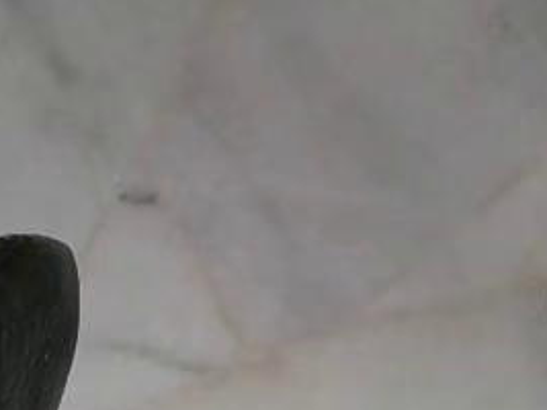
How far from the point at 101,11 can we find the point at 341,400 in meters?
0.388

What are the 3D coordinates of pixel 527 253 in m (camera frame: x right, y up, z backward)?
(0.196, -0.037, -0.643)

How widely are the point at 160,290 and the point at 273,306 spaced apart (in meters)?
0.096

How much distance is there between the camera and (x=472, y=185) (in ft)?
2.136

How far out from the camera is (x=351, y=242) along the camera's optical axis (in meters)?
0.665

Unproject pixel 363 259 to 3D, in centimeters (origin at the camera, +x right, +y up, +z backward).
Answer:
(7.1, -4.3, -66.3)

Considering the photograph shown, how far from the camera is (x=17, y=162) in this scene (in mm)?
728

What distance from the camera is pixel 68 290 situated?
100 millimetres

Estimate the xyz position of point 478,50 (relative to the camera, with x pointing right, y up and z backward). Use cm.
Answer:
(16.1, 12.2, -65.5)

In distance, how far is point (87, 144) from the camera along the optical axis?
711 millimetres

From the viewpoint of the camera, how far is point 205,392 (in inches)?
26.90

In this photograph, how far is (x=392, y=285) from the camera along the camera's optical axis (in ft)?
2.162

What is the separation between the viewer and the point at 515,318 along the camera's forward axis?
0.642 m

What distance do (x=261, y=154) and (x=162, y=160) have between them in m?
0.084

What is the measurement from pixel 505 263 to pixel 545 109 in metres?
0.124

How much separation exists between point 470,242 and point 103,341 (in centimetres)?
31.4

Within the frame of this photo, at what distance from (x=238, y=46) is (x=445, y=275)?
0.252m

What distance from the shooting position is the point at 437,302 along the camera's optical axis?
2.142 ft
